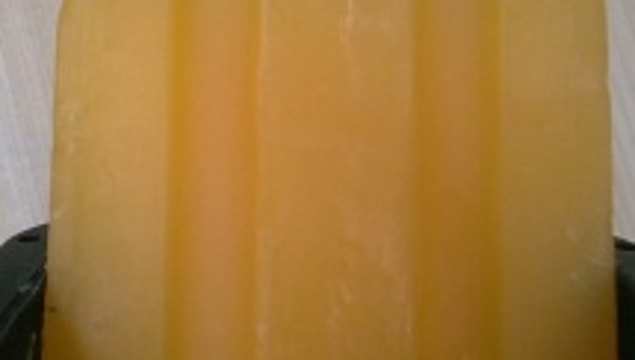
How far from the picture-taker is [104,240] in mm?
73

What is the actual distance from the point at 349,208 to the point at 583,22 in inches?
1.48

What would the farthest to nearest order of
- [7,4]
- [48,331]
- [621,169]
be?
1. [621,169]
2. [7,4]
3. [48,331]

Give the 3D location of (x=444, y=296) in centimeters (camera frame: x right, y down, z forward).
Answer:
(1.5, 1.4, 7.6)

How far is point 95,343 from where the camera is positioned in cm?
7.2

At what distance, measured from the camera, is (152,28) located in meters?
0.077

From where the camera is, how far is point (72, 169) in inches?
2.92

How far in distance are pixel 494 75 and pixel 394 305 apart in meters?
0.030

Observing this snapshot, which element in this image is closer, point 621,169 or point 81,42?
point 81,42

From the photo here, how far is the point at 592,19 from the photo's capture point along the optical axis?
3.30 inches

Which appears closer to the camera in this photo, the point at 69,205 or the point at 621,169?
the point at 69,205

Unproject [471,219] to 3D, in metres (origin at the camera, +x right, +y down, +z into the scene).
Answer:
(0.018, 0.005, 0.078)

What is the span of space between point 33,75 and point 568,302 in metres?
0.159

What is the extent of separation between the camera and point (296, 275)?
73 millimetres

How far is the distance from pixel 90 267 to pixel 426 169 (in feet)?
0.135

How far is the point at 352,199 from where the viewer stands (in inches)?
2.96

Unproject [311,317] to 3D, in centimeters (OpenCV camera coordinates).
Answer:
(-0.1, 1.6, 7.3)

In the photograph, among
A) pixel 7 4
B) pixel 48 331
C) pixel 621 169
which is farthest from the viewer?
pixel 621 169

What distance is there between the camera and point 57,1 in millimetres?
188

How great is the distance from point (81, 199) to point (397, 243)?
37 millimetres

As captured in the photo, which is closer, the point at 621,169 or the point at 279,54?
the point at 279,54

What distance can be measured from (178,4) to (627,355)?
0.068 m

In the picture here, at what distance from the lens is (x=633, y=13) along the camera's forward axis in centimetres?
22.6
